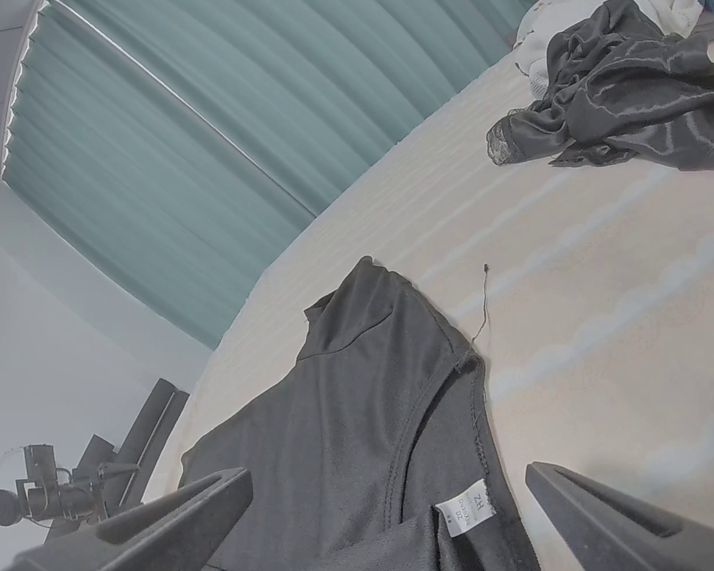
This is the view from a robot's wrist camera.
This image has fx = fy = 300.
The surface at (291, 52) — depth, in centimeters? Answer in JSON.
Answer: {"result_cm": 127}
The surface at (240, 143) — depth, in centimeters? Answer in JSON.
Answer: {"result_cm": 155}
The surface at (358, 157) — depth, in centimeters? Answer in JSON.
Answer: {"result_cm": 154}
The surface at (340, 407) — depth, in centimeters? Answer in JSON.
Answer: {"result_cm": 24}
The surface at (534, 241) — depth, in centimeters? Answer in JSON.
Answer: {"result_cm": 21}
